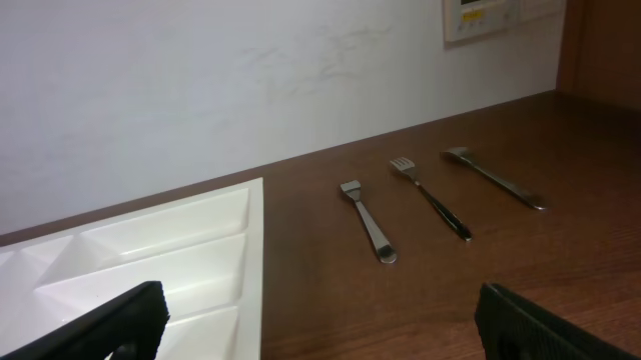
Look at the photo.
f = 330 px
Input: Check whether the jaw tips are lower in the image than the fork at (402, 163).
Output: yes
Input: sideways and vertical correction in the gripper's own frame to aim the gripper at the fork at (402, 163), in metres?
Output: right by 0.128 metres, down by 0.117 metres
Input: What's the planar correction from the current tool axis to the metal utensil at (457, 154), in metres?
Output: right by 0.205 metres, down by 0.096 metres
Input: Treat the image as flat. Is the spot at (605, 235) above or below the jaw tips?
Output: above
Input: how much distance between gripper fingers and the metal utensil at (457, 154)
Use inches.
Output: 17.6 inches
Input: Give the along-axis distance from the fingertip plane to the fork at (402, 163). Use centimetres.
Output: 39.8 centimetres
